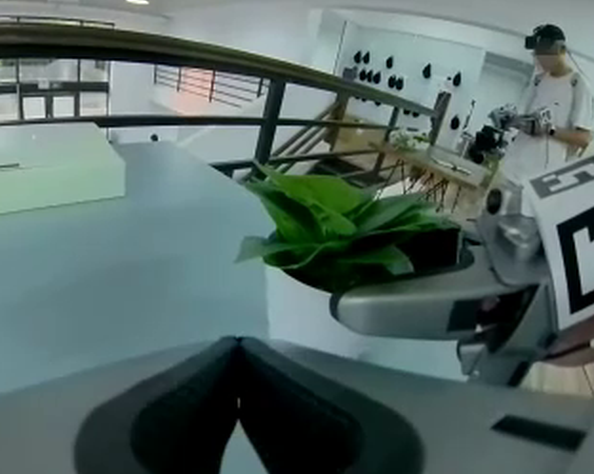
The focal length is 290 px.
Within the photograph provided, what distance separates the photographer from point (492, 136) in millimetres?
4498

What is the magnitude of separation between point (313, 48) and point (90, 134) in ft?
15.877

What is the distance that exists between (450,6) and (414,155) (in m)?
2.628

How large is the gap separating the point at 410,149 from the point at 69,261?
177.0 cm

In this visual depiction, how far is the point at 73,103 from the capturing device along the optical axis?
5.114 m

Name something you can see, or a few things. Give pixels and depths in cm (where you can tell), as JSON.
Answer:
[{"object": "box", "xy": [8, 176], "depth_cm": 23.0}, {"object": "plant", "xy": [355, 225]}]

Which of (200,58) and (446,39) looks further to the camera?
(446,39)

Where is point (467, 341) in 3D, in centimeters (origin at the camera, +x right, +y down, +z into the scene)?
(11.6, 7.2, 18.7)

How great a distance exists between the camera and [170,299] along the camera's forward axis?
0.819ft

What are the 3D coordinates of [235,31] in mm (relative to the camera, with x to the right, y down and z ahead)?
(-1035, -3943, 4574)

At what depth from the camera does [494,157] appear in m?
4.633

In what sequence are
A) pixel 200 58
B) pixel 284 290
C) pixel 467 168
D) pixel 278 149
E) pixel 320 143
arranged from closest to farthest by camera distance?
1. pixel 284 290
2. pixel 200 58
3. pixel 467 168
4. pixel 278 149
5. pixel 320 143

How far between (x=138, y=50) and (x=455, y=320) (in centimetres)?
77.2

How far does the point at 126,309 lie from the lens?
223mm

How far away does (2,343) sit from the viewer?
5.76 inches

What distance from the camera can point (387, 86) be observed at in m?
5.035

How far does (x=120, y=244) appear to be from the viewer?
0.285 m

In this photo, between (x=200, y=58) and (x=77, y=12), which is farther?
(x=77, y=12)
